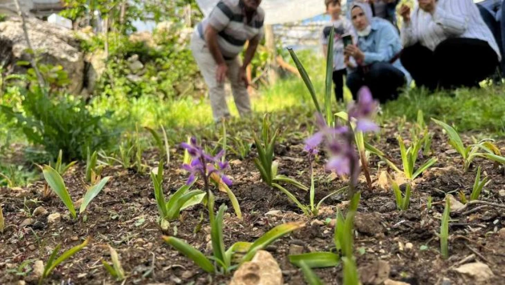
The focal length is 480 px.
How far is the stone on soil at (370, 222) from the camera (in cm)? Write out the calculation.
Edge pixels: (354, 226), (382, 226)
Real span ~ 6.6 cm
Apparent span = 382 - 354 = 28 px
Depth = focal length * real span / apparent span = 480 * 6.6 / 28 = 113.1 cm
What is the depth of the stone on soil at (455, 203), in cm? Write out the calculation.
Edge pixels: (445, 195), (463, 208)
Real span ~ 5.7 cm
Apparent span = sqrt((463 - 445)**2 + (208 - 195)**2) = 22 px
Depth = focal length * real span / apparent span = 480 * 5.7 / 22 = 124.4 cm
